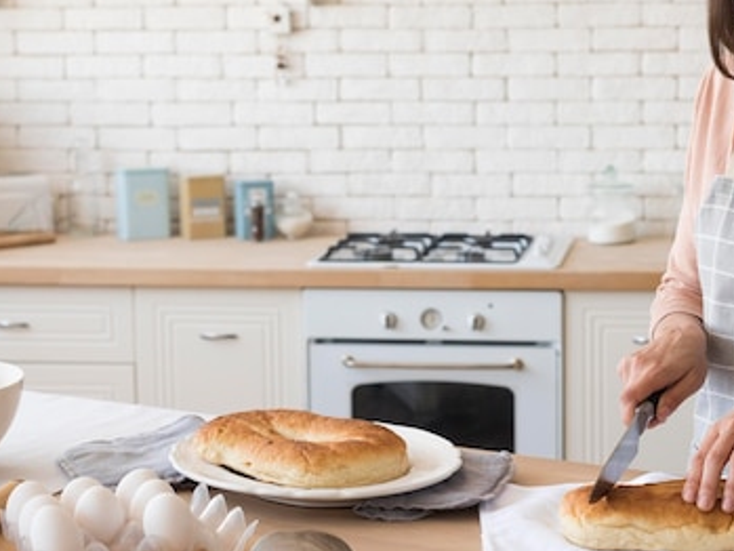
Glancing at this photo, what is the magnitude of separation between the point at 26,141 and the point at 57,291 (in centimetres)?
79

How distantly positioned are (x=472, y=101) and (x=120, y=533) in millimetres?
2884

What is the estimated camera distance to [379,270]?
12.8ft

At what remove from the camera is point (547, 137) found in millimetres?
4454

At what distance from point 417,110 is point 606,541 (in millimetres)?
2869

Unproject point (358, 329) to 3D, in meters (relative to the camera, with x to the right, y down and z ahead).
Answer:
(-0.02, 0.13, 3.95)

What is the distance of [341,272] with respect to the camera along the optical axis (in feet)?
12.9

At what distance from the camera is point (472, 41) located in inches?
175

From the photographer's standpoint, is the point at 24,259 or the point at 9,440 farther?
the point at 24,259

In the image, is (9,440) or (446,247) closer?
(9,440)

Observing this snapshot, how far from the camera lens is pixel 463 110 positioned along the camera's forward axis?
14.7 ft

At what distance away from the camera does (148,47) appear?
15.1 ft

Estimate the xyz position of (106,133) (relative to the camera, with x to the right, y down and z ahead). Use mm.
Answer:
(-758, -414, 4684)

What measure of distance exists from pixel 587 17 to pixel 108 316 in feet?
5.03

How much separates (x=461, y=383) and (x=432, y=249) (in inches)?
16.6

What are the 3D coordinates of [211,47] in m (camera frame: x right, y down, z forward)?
(-0.45, -0.65, 4.58)

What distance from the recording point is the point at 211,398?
4.09m

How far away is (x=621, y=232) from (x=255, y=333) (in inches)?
40.5

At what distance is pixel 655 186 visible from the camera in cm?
442

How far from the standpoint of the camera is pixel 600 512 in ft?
5.76
